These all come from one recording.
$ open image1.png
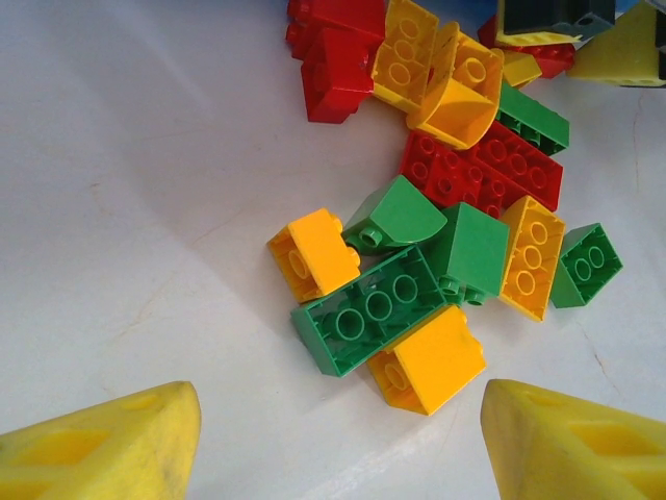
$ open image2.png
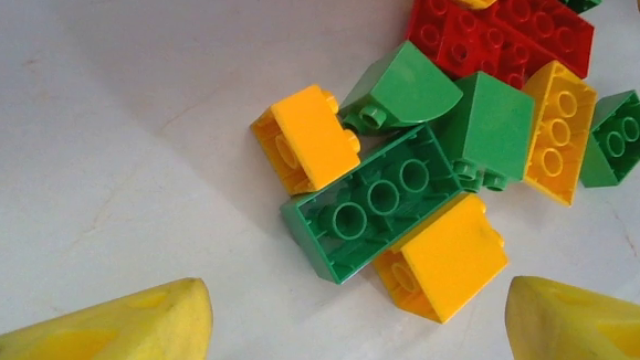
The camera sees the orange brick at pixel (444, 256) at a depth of 15.7 cm.
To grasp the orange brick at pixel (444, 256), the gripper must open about 3.4 cm.
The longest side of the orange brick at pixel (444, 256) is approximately 4.9 cm.
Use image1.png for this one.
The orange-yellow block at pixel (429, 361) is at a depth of 17.1 cm.
